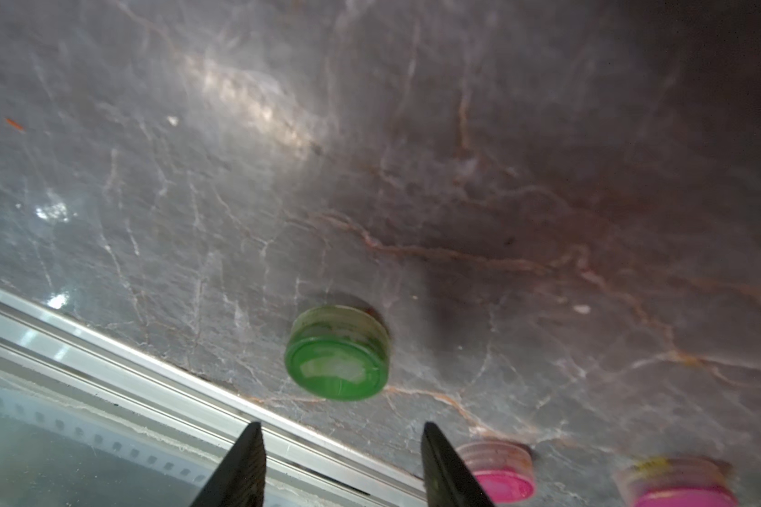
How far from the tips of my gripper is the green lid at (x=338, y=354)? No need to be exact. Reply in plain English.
The gap from the gripper tips to the green lid at (x=338, y=354) is around 3 centimeters.

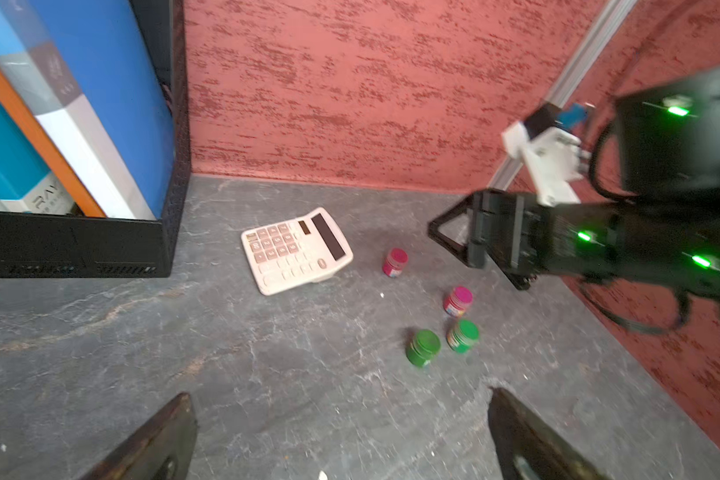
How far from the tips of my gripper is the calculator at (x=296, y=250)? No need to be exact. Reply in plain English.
The gap from the gripper tips to the calculator at (x=296, y=250) is around 36 centimeters.

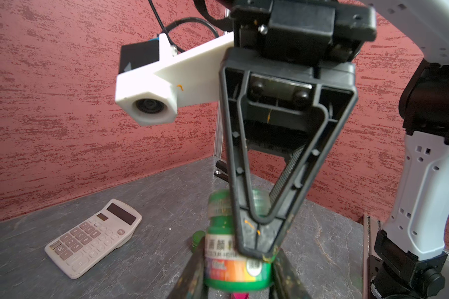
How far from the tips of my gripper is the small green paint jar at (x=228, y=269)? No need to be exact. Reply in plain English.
The gap from the gripper tips to the small green paint jar at (x=228, y=269) is around 3 centimeters.

